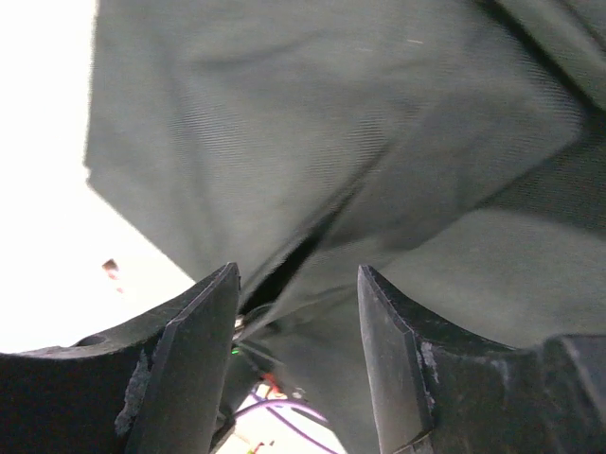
The straight-line distance between the surface at (274, 183) and the surface at (309, 83) is 4.7 cm.
A string stretched from the surface at (72, 341) to the surface at (352, 145) would measure 63.1 cm.
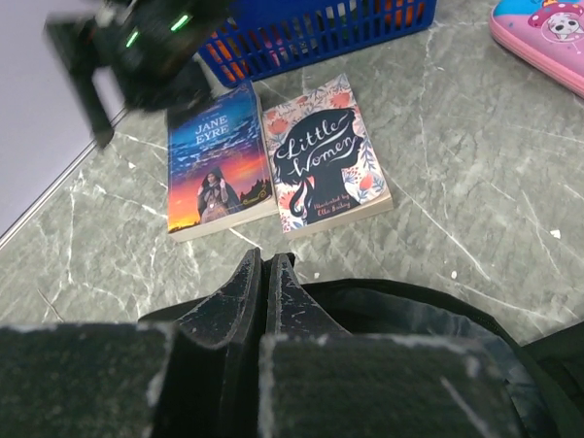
The straight-line distance between the surface at (186, 44) and the surface at (126, 279) is 33.2 cm.
A string stretched from the surface at (397, 371) to the surface at (308, 265) would measure 40.5 cm.
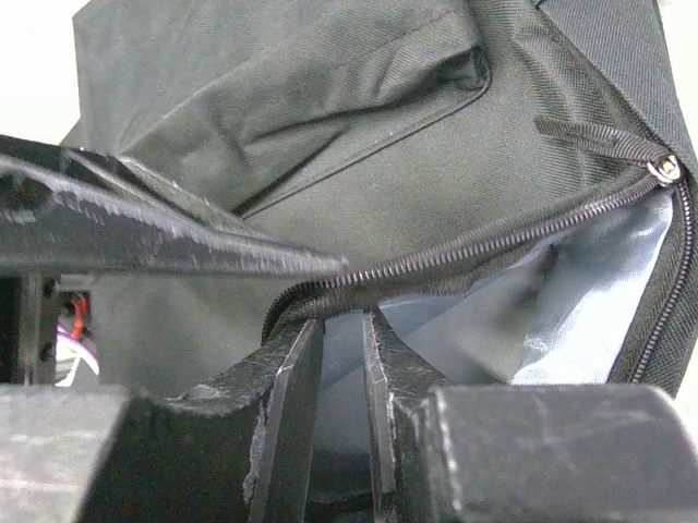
The straight-line distance between the surface at (569, 33) and the surface at (265, 89) is 13.2 cm.
A string stretched from the surface at (59, 28) to the surface at (36, 96) would measure 7.0 cm.
